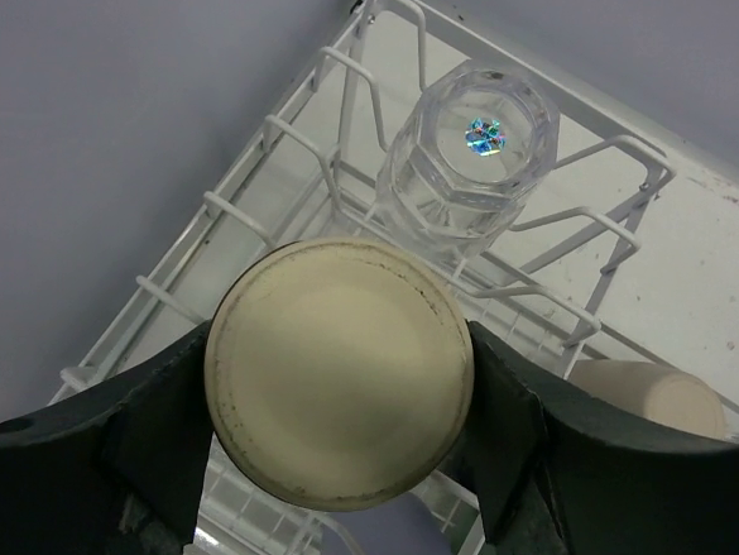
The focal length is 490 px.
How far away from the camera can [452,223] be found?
0.579 feet

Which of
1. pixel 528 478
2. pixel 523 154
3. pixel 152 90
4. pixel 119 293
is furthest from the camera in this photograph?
pixel 119 293

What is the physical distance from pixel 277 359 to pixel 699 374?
0.477 m

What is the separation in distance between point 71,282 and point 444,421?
1.089 ft

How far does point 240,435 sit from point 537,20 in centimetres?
52.6

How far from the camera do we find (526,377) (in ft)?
0.311

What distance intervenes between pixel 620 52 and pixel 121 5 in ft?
1.464

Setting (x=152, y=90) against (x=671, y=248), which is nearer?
(x=152, y=90)

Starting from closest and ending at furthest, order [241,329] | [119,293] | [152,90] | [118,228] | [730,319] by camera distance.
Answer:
[241,329] < [152,90] < [118,228] < [119,293] < [730,319]

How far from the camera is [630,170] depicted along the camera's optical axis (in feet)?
1.619

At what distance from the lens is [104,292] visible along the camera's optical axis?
0.399 m

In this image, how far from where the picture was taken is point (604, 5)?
17.57 inches

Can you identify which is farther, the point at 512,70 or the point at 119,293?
the point at 119,293

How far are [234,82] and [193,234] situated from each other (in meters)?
0.135

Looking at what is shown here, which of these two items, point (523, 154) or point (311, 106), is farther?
point (311, 106)

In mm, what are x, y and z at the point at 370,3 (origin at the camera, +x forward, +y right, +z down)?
(223, 1, -125)

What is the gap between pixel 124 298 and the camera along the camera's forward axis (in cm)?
43.5

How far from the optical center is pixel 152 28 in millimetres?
286

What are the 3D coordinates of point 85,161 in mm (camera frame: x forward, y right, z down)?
(296, -173, -71)

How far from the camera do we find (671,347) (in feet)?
1.499

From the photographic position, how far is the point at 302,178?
45.5 centimetres

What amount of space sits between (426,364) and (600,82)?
0.517 metres

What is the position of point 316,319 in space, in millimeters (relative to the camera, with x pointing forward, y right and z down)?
(116, -13, 10)
